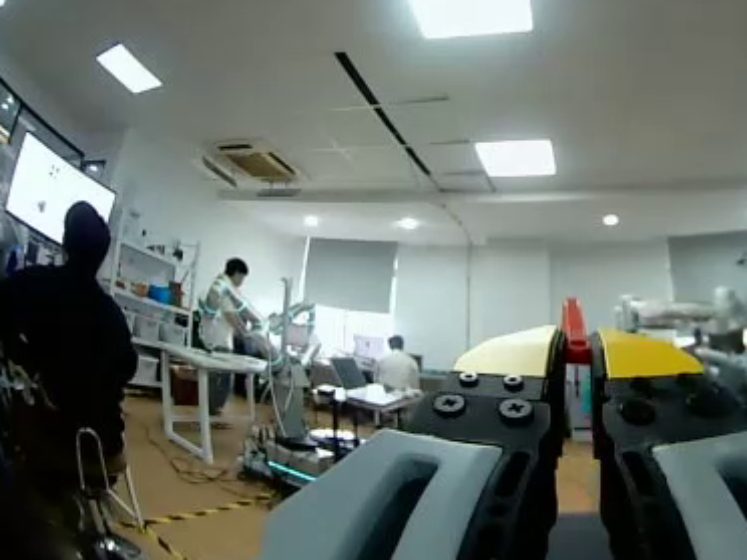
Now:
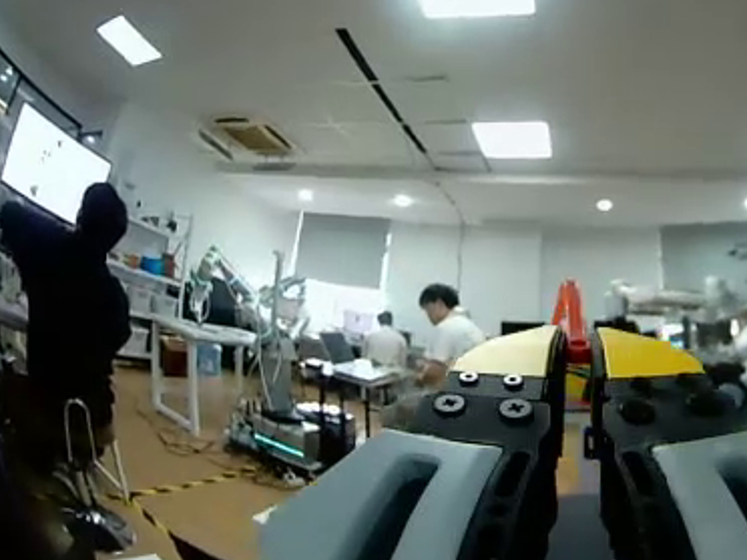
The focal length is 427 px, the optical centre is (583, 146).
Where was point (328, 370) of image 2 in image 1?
[340, 395]
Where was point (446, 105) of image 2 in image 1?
[449, 125]
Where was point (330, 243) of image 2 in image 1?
[338, 268]
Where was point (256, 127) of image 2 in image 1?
[259, 154]
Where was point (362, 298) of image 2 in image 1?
[372, 322]
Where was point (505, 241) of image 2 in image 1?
[512, 260]
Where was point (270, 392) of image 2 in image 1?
[282, 419]
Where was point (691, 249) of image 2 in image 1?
[699, 260]
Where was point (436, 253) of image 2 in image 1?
[445, 275]
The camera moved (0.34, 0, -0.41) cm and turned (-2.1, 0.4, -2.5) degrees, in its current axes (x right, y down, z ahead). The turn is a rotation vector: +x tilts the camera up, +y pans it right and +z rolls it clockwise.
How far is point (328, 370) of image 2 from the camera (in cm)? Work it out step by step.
Same point in image 1: (340, 395)
Lens distortion: too large to triangulate
Estimated depth: about 183.9 cm
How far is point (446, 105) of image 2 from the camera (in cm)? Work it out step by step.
Same point in image 1: (449, 125)
Lens distortion: small
Corrected for the turn = (449, 125) rotated by (2.1, -0.4, 2.5) degrees = (447, 103)
Disparity in y = 103 - 105 = -2 px, too small to triangulate
Estimated depth: about 296.2 cm
